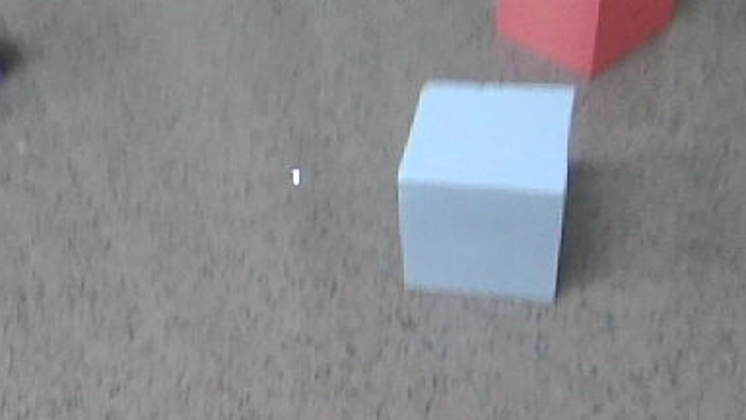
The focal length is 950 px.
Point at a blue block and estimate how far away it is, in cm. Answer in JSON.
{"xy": [484, 166], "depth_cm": 35.2}
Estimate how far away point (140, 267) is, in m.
0.43
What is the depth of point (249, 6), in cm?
55.4
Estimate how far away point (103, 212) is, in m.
0.45
